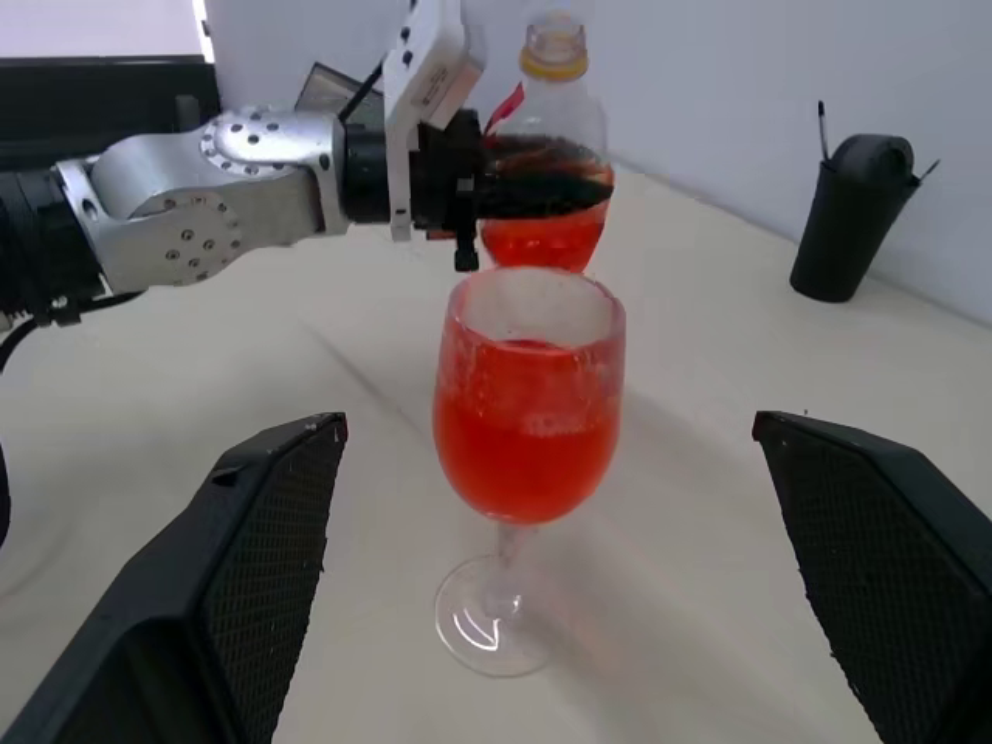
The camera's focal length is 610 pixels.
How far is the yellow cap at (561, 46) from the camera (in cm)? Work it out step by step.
Physical size ~ 2.8 cm
Edges: (524, 46), (585, 46)
Size in pixels = 585 - 524 = 61 px
Depth = focal length * physical size / size in pixels = 610 * 2.8 / 61 = 28.0 cm
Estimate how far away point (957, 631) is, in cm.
6.1
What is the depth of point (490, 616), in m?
0.300
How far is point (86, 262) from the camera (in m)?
0.275
